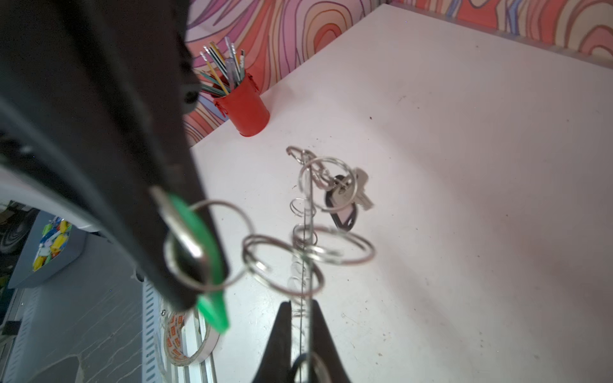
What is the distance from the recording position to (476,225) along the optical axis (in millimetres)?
284

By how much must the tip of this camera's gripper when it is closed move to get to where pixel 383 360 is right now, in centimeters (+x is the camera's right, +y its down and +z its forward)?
(10.3, 13.7, 15.9)

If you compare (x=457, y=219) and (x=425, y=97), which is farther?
(x=425, y=97)

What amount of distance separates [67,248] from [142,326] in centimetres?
34.5

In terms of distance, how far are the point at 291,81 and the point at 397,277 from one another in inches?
20.23

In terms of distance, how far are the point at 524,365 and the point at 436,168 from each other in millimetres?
231

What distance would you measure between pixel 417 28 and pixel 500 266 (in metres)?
0.512

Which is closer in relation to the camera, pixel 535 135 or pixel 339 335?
pixel 339 335

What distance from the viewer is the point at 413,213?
31.8 centimetres

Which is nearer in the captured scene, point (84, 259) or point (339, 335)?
point (339, 335)

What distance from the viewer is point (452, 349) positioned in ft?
0.780

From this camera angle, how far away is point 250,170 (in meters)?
0.483

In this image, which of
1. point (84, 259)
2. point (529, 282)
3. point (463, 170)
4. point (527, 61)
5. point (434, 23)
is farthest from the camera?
point (84, 259)

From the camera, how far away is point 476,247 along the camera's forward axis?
0.897ft

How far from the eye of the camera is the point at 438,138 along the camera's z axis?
1.181 feet

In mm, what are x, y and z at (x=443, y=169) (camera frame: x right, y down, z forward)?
(230, -32, 333)

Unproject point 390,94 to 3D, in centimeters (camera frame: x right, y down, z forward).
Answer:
(19.5, -18.6, 44.2)

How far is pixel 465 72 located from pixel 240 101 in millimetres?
447

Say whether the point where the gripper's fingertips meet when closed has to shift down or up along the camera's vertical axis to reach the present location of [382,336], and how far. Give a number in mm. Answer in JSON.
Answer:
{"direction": "down", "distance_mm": 117}

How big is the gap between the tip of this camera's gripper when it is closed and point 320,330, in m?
0.023

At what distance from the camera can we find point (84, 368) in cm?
38.6

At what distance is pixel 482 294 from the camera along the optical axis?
0.821 feet

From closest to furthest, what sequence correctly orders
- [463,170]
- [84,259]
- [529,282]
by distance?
[529,282]
[463,170]
[84,259]

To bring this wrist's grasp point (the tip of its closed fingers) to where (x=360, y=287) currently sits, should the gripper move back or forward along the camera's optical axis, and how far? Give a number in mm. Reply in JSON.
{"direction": "forward", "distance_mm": 203}

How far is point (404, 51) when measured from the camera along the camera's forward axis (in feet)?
1.594

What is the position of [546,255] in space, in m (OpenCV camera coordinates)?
(0.289, 0.069, 0.247)

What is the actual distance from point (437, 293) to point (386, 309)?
0.064 meters
